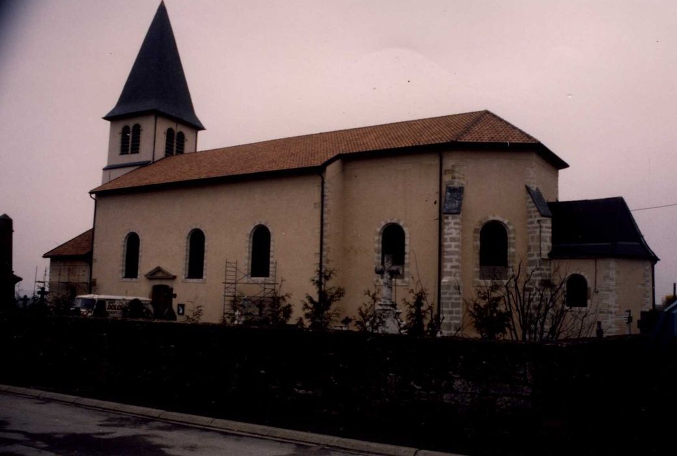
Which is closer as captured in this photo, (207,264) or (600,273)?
(600,273)

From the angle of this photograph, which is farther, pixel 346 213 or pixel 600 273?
pixel 346 213

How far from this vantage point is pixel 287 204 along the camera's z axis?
77.8ft

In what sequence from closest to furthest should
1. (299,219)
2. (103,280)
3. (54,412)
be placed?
1. (54,412)
2. (299,219)
3. (103,280)

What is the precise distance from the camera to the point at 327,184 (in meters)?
22.8

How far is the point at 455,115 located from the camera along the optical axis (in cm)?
2480

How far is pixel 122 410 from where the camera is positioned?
8.93 m

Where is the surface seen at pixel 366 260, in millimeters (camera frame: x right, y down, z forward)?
(1103, 1285, 22562)

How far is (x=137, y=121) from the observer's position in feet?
111

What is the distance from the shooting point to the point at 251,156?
90.0 ft

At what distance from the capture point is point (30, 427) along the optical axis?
747cm

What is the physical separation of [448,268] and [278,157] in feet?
32.7

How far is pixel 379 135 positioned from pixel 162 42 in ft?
60.0

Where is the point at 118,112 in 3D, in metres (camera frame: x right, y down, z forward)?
(-13.24, -6.96, 34.09)

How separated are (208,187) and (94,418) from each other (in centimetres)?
1857

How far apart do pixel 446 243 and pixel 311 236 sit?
18.0ft

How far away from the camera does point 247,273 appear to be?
24234 mm

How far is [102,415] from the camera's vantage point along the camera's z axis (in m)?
8.55

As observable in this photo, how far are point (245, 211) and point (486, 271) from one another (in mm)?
10621

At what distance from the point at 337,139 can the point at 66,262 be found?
56.3 ft

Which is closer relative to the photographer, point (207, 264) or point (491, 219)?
point (491, 219)

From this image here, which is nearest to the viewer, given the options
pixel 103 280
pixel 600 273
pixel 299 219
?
pixel 600 273

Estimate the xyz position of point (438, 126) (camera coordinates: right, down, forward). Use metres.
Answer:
(4.18, -4.23, 23.66)
